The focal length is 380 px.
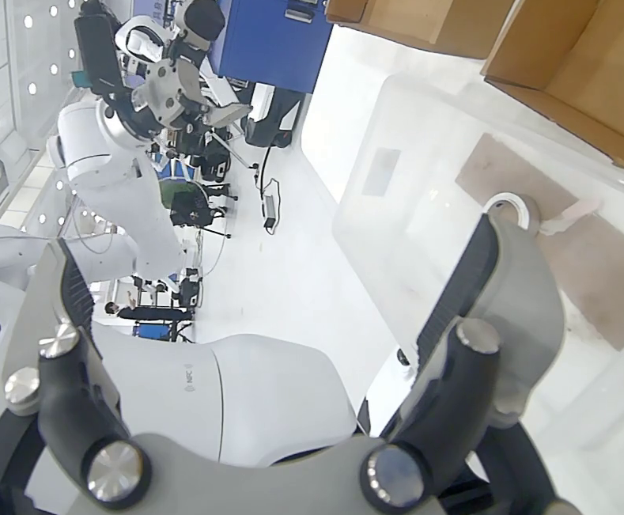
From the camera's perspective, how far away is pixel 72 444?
6.4 centimetres

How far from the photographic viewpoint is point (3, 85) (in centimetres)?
468.3

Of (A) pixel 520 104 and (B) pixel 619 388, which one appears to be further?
(A) pixel 520 104

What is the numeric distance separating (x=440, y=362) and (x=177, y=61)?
41.1 centimetres

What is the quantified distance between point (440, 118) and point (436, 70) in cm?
7.2

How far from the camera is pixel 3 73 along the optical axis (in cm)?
463.4

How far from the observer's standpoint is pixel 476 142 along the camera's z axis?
1.334 ft

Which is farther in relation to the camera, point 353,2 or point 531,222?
point 353,2

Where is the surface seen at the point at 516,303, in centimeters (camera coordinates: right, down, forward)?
(4.4, 0.9, 9.1)

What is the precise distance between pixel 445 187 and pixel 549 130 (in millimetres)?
117

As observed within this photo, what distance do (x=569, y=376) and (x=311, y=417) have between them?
28.9 centimetres

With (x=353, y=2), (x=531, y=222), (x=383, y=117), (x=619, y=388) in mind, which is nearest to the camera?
(x=619, y=388)

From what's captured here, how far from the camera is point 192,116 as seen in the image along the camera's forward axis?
38.4 cm

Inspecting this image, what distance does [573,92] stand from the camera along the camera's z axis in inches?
12.37

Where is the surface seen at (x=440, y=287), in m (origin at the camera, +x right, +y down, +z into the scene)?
(0.141, 0.030, 0.445)

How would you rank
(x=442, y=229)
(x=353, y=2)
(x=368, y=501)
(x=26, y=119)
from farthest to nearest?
(x=26, y=119) → (x=353, y=2) → (x=442, y=229) → (x=368, y=501)

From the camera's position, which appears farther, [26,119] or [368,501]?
[26,119]

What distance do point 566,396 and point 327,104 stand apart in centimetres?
55.6

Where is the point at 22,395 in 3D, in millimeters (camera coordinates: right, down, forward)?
(-59, 29, 72)

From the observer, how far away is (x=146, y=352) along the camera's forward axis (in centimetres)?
47.3

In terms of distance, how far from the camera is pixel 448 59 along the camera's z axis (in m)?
0.439

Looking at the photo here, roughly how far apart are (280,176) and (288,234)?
45.3 cm

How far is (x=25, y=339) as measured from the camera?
3.15 inches
